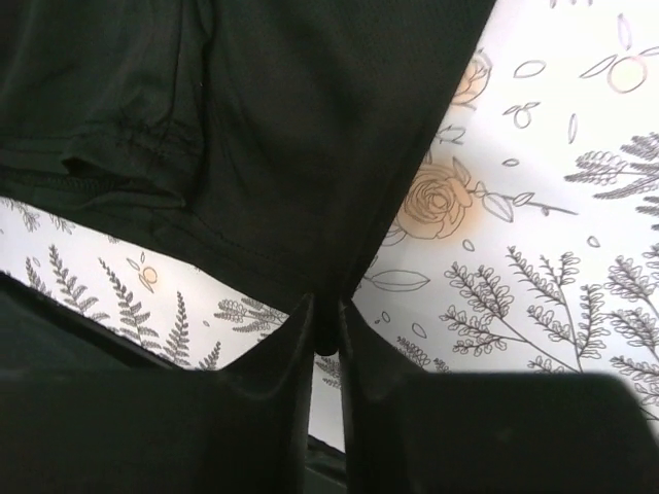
Which one is closer up, pixel (221, 282) or pixel (588, 270)?
A. pixel (588, 270)
B. pixel (221, 282)
Answer: A
For this image, is pixel (151, 218) less than 13 centimeters away from the camera?
A. Yes
B. No
Answer: B
I'd like the distance from the camera to pixel (483, 369).
A. 24 centimeters
B. 9 centimeters
C. 15 centimeters
D. 5 centimeters
Answer: C
Which sits further from the lens, pixel (422, 66) or pixel (76, 22)?
A. pixel (422, 66)
B. pixel (76, 22)
Answer: B
depth of pixel (167, 204)
A. 28 centimeters
B. 16 centimeters
C. 9 centimeters
D. 48 centimeters
Answer: B
Taking depth into account, what's the distance between pixel (422, 66) and pixel (151, 218)?
A. 35 centimeters
B. 12 centimeters
C. 20 centimeters
D. 7 centimeters
Answer: B
What's the straight distance from pixel (221, 282) over to pixel (167, 204)? A rough figure will do.
Answer: 4 centimeters
